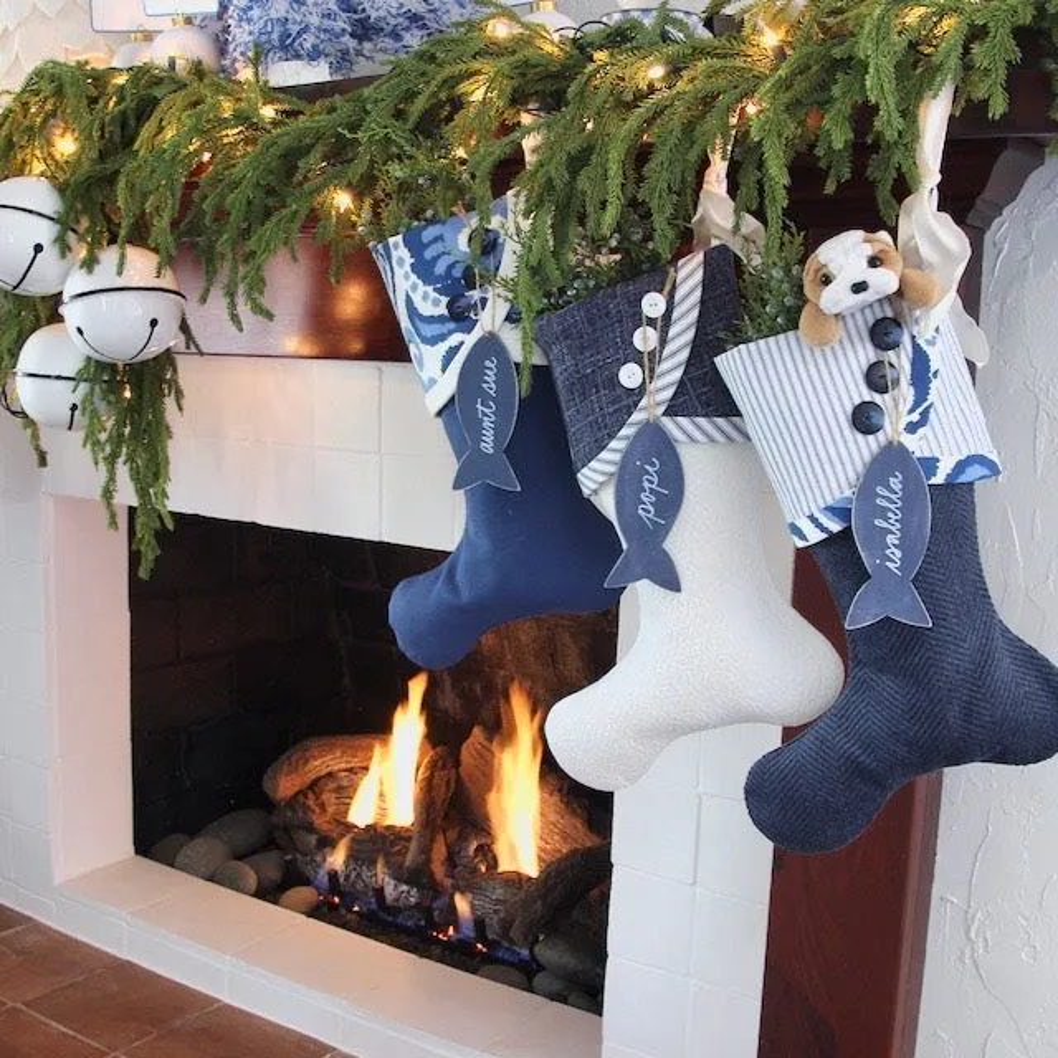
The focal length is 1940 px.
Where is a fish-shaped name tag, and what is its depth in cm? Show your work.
Position in the image: (891, 539)
Opposite edges: (886, 615), (896, 445)
Span in pixels = √((896 − 886)² + (615 − 445)²) = 170 px
Physical span ≈ 14.3 cm
Depth = focal length × physical span ÷ span in pixels = 1940 × 14.3 ÷ 170 = 163.2 cm
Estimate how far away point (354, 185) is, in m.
2.04
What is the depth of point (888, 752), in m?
1.66
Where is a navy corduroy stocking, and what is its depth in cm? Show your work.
Position in the image: (513, 546)
Opposite edges: (433, 668), (556, 397)
Span in pixels = √((556 − 433)² + (668 − 397)²) = 298 px
Physical span ≈ 29.7 cm
Depth = focal length × physical span ÷ span in pixels = 1940 × 29.7 ÷ 298 = 193.3 cm
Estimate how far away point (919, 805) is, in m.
2.01
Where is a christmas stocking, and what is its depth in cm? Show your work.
Position in the image: (708, 536)
Opposite edges: (648, 278), (698, 729)
Span in pixels = √((698 − 648)² + (729 − 278)²) = 454 px
Physical span ≈ 41.3 cm
Depth = focal length × physical span ÷ span in pixels = 1940 × 41.3 ÷ 454 = 176.5 cm
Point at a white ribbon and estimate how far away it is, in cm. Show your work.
Position in the image: (936, 232)
Opposite edges: (923, 100), (969, 357)
Span in pixels = √((969 − 923)² + (357 − 100)²) = 261 px
Physical span ≈ 22.2 cm
Depth = focal length × physical span ÷ span in pixels = 1940 × 22.2 ÷ 261 = 165.0 cm
